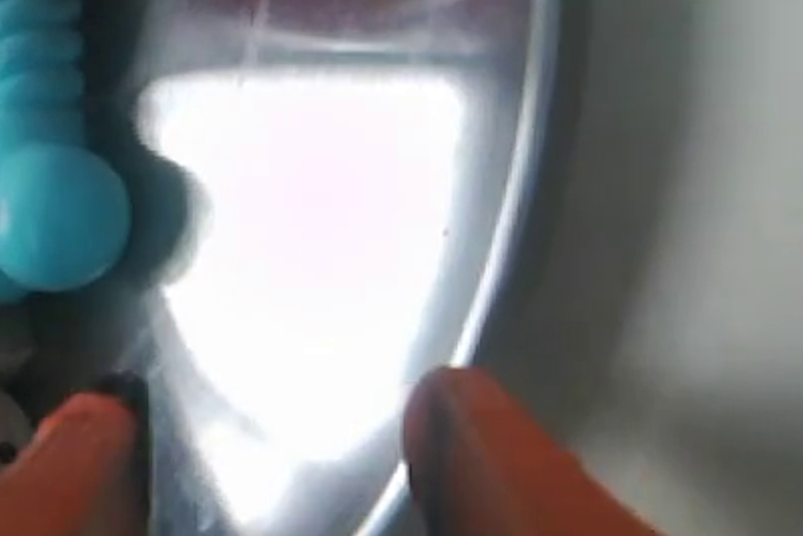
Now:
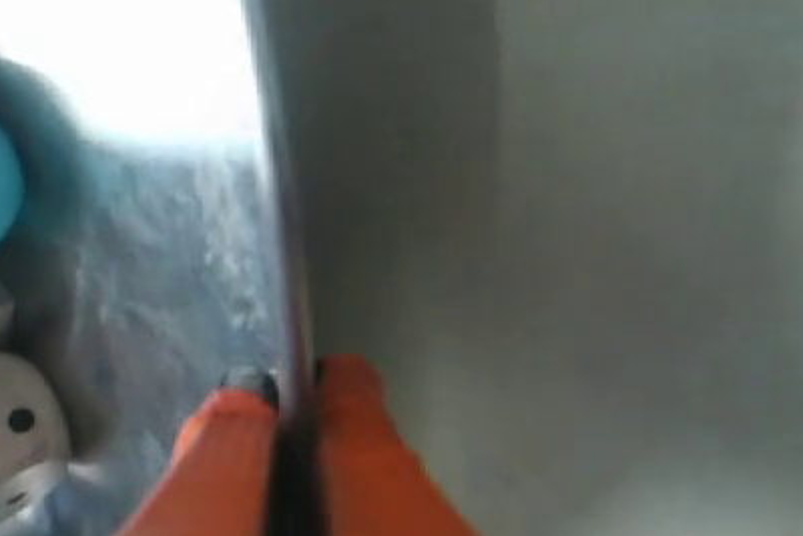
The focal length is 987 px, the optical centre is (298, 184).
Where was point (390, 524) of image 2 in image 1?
on the gripper
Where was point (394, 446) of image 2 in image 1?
on the gripper
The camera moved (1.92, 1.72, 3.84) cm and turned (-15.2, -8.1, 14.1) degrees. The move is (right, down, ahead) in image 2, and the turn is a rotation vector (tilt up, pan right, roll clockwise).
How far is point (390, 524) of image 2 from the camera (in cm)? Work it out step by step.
Same point in image 1: it moves with the camera, so can't triangulate
Depth ≈ 8.2 cm
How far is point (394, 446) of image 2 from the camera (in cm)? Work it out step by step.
Same point in image 1: it moves with the camera, so can't triangulate
Depth ≈ 9.6 cm
